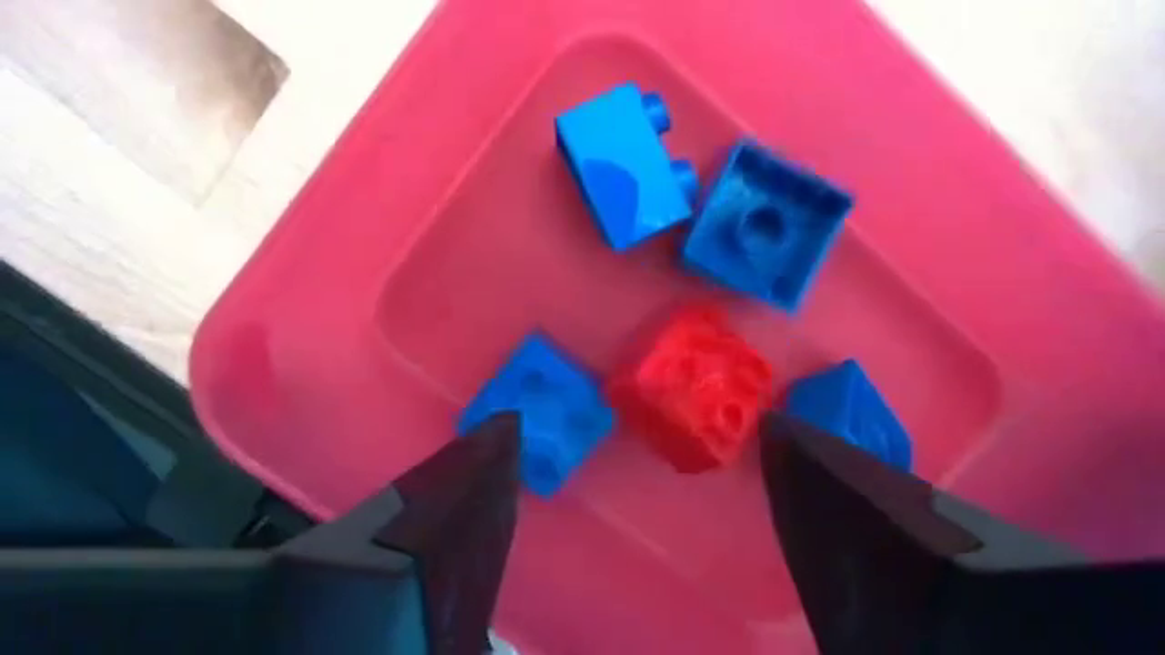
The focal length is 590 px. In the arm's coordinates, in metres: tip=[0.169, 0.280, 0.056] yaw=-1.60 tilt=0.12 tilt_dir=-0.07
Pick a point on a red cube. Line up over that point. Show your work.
Red cube: at (701, 393)
Where the gripper would land: (628, 369)
Offset right in the picture ≈ 0.017 m
Offset up in the picture ≈ -0.006 m
Picture right, in the arm's axes = (cos(yaw), sin(yaw)) = (cos(-1.60), sin(-1.60)) = (-0.029, -1.000)
Picture up, in the arm's axes = (-sin(yaw), cos(yaw)) = (1.000, -0.029)
Move = offset right × picture right + offset up × picture up = 0.017 × (-0.029, -1.000) + (-0.006) × (1.000, -0.029) = (-0.006, -0.017) m
Target = tip + move = (0.169, 0.280) + (-0.006, -0.017) = (0.163, 0.263) m
Distance to move = √((-0.006)² + (-0.017)²) = 0.018 m
Lined up before moving (within 0.02 m)? 0.018 < 0.02, so yes
